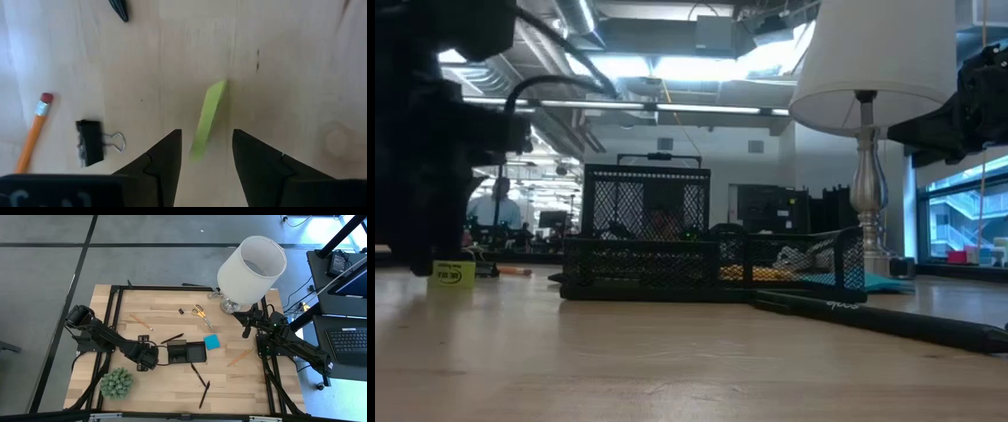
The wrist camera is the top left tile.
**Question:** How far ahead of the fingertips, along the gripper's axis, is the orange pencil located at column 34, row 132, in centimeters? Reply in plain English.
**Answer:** Looking down the gripper's axis, the fingertips are behind the orange pencil located at column 34, row 132 by 4.8 centimeters.

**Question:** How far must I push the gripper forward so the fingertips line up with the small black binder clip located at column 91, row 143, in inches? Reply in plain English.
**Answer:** The forward distance from the fingertips along the gripper's axis to the small black binder clip located at column 91, row 143 is 1.0 inches.

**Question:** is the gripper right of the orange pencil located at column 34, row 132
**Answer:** yep

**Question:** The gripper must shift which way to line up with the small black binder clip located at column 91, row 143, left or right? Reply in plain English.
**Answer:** The small black binder clip located at column 91, row 143 lies to the gripper's left.

